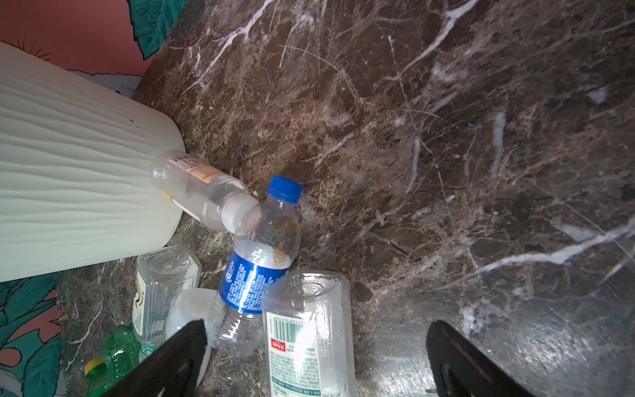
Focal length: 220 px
Which side of the white-labelled bottle @ (306, 340), right or left from the camera's view, is farther from the orange-marked label @ (202, 170) for a hand to reach in? right
If you extend the line from the white-labelled bottle @ (306, 340) through the orange-marked label @ (202, 170) beyond the orange-marked label @ (202, 170), does it keep heading right or left horizontally? left
After turning the picture upside down, would the white-labelled bottle @ (306, 340) end up nearer the bottom edge than the orange-marked label @ (202, 170)? no
